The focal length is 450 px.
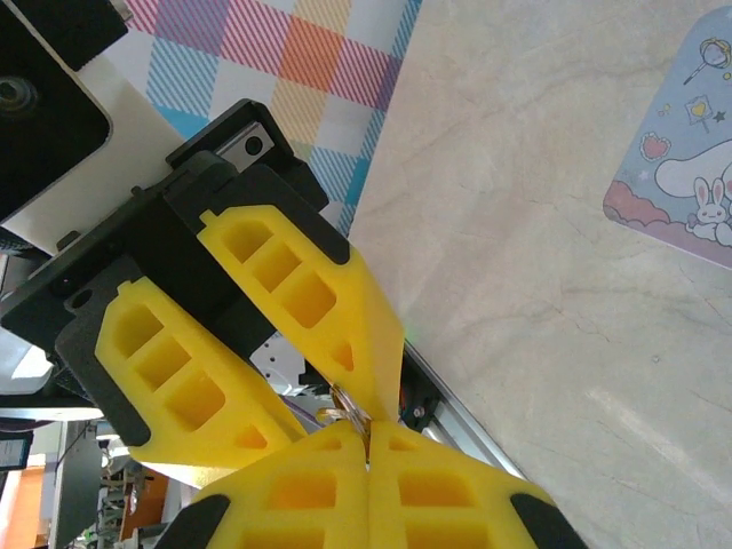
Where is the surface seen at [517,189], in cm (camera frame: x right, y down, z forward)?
(16.3, -9.0, 46.5)

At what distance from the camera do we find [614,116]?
37.9 cm

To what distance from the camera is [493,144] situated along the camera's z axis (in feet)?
1.644

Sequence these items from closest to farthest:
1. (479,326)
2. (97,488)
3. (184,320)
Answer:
(184,320) → (479,326) → (97,488)

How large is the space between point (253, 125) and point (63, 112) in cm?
5.9

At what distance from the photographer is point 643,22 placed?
365mm

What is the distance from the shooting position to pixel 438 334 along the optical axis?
55.0 centimetres

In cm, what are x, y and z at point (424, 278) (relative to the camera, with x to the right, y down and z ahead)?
(8.4, 0.3, 58.7)

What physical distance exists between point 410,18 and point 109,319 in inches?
30.75

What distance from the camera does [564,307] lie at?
404mm

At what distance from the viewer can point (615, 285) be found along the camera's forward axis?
0.363 m

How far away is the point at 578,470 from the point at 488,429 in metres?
0.103

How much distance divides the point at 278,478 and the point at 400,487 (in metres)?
0.019

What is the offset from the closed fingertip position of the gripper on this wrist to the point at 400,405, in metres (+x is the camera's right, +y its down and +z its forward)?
(0.050, 0.132, 0.488)

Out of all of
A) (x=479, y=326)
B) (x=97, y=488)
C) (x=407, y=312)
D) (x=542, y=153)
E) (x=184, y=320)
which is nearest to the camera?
(x=184, y=320)

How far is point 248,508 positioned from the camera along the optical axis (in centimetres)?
6.2

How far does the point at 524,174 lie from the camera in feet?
1.505

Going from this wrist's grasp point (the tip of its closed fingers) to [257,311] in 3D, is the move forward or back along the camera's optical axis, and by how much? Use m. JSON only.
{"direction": "forward", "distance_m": 0.066}

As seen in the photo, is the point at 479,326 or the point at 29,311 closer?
the point at 29,311

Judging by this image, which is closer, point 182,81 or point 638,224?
point 638,224

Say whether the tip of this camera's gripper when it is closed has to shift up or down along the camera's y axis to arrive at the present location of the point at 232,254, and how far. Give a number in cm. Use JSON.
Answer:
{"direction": "up", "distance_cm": 4.1}

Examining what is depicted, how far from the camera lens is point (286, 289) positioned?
0.106 meters

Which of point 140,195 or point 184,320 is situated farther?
point 140,195

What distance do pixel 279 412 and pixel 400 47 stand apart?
0.778 metres

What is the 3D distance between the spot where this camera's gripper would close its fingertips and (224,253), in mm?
57

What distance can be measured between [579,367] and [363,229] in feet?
1.423

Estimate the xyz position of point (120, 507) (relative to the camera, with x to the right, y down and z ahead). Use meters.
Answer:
(-1.862, 1.794, 3.451)
